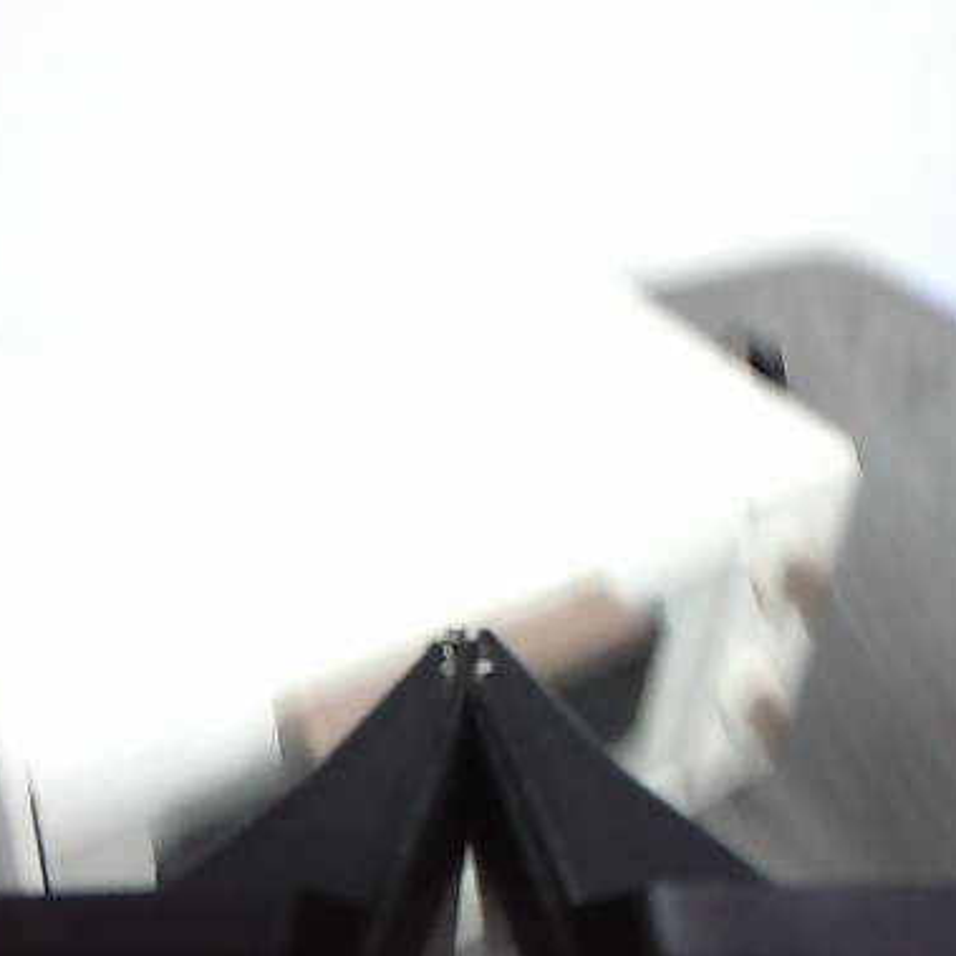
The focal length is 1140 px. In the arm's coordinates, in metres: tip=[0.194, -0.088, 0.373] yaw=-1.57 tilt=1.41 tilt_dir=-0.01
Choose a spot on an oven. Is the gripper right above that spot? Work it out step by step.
Oven: at (321, 510)
Spot straight below the gripper: below the picture
Error right in the picture ≈ -0.043 m
Error up in the picture ≈ 0.259 m
Picture right, in the arm's axes = (cos(yaw), sin(yaw)) = (cos(-1.57), sin(-1.57)) = (0.001, -1.000)
Picture up, in the arm's axes = (-sin(yaw), cos(yaw)) = (1.000, 0.001)
Move = error right · picture right + error up · picture up = -0.043 · (0.001, -1.000) + 0.259 · (1.000, 0.001) = (0.259, 0.043) m
New position = tip + move = (0.194, -0.088) + (0.259, 0.043) = (0.453, -0.045) m
Length of the move = √(0.259² + 0.043²) = 0.263 m
Lined up (within 0.02 m)? 0.263 ≥ 0.02, so no
